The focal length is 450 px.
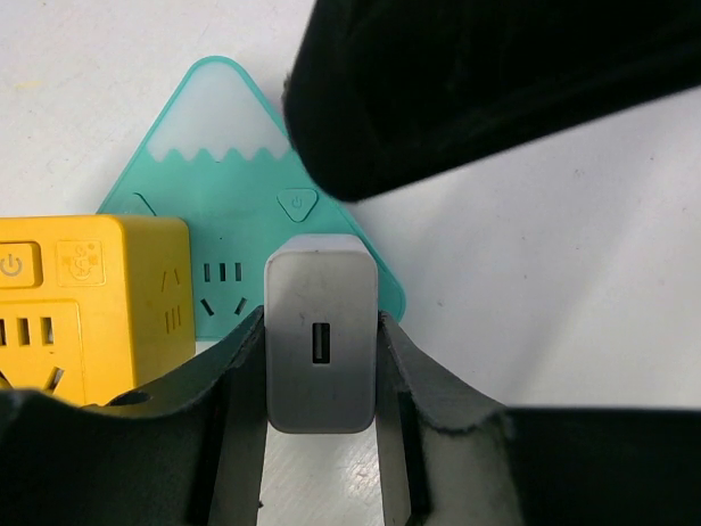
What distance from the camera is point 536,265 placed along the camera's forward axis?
22.2 cm

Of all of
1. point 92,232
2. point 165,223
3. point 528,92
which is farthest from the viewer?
point 165,223

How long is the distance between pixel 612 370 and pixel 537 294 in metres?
0.05

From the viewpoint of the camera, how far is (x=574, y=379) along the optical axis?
0.21 metres

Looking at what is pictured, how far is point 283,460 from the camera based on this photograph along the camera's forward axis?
0.664ft

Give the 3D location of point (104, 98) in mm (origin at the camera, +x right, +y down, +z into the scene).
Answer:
(-126, -84, 224)

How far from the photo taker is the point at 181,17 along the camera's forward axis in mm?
233

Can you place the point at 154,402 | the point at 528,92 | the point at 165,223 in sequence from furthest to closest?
the point at 165,223, the point at 154,402, the point at 528,92

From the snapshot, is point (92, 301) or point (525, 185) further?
point (525, 185)

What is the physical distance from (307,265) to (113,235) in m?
0.05

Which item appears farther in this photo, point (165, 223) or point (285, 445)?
point (285, 445)

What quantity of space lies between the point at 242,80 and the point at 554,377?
195 mm

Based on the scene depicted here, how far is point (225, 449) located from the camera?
8.1cm

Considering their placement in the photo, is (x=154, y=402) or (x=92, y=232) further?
(x=92, y=232)

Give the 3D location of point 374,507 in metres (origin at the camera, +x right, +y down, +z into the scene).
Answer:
(0.011, 0.111, 0.201)

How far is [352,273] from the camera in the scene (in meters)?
0.12

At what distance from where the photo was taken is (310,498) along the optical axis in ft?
0.66

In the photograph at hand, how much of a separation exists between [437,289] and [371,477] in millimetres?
93

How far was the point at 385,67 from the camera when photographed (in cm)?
3.9

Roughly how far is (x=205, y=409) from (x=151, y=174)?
13.4 centimetres

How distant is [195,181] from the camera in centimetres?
17.8

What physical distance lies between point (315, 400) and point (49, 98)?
212 millimetres

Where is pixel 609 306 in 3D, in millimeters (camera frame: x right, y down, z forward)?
(129, 22, 221)
